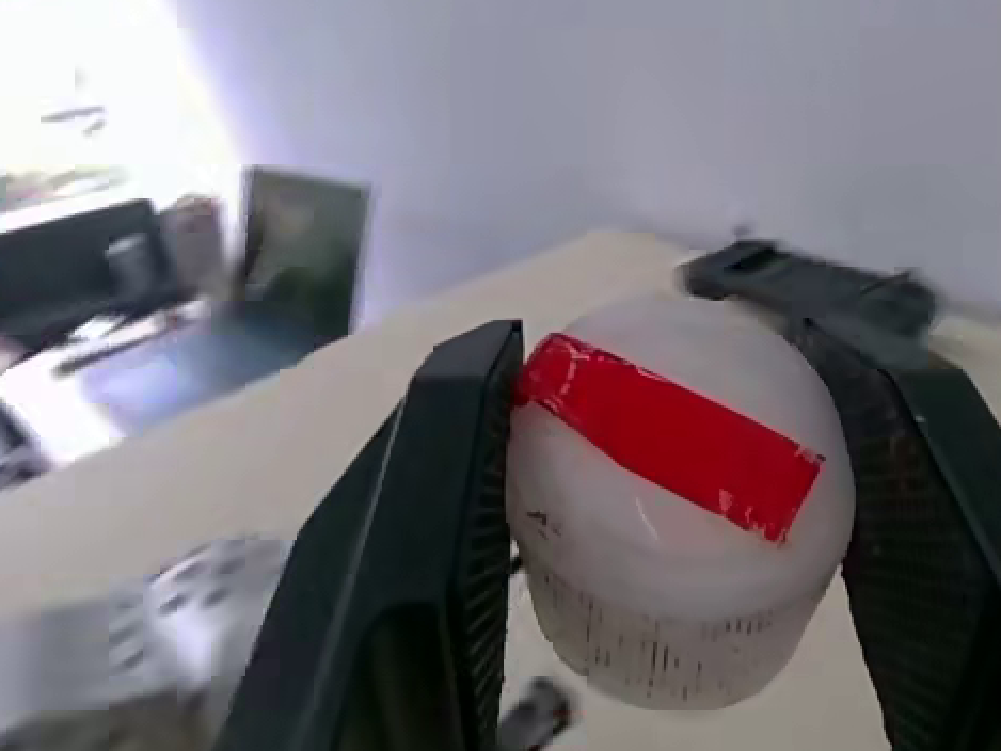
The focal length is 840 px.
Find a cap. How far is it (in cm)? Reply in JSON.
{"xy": [673, 491], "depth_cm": 7.4}
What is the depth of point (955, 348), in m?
0.641
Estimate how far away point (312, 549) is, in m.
0.063
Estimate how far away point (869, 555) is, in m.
0.079
